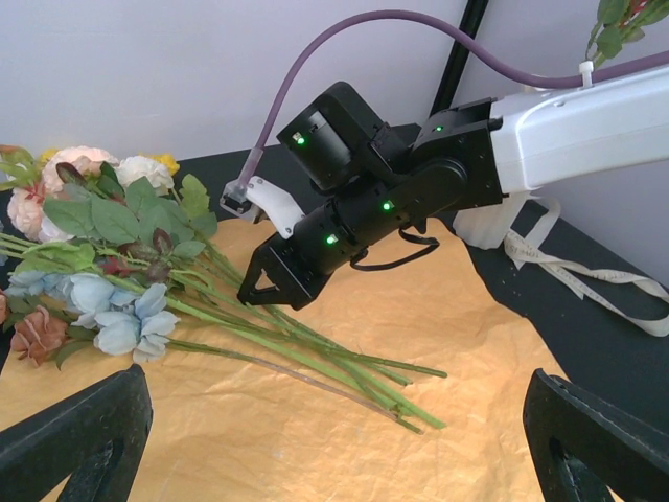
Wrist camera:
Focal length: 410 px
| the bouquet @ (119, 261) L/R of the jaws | Left. |
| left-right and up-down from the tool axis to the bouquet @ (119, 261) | 8 inches to the left; 4 inches down. |
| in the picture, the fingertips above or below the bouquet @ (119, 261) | Below. |
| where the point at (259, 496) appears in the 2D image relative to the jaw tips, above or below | Below. |
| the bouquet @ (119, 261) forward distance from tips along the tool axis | 11 inches. |
